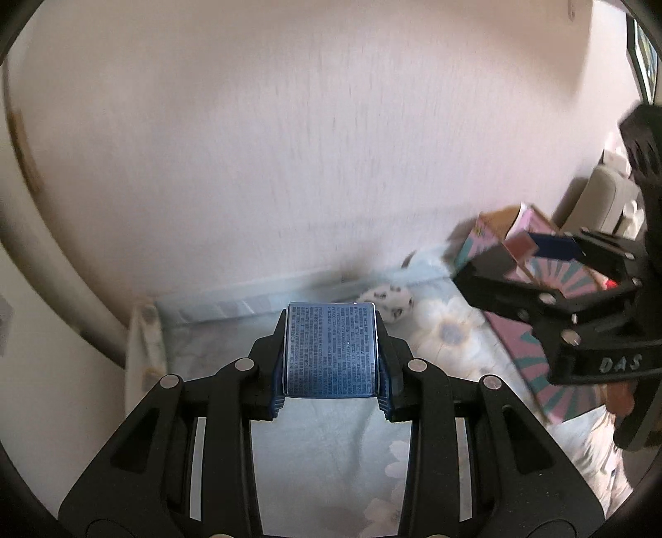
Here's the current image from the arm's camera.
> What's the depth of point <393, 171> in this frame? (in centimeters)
Roughly 23.7 cm.
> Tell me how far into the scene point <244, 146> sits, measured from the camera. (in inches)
7.3 in, roughly.
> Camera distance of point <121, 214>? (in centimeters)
About 18.3 cm from the camera.
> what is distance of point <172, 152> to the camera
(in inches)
I'd say 6.6 in.
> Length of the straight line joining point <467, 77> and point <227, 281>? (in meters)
Estimated: 0.346 m.
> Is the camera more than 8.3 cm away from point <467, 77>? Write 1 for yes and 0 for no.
1
